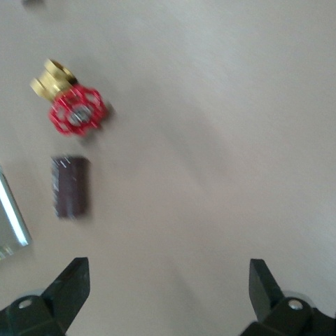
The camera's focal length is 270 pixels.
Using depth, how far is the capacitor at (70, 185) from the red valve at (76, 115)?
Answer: Best guess: 7.1 cm.
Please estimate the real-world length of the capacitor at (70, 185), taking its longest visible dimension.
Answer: I'd say 6.2 cm.
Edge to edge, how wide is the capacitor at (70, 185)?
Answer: That'd be about 3.3 cm.
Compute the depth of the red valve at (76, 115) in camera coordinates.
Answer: The red valve at (76, 115) sits about 24.2 cm away.
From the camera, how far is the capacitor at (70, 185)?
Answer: It's 26.6 cm away.
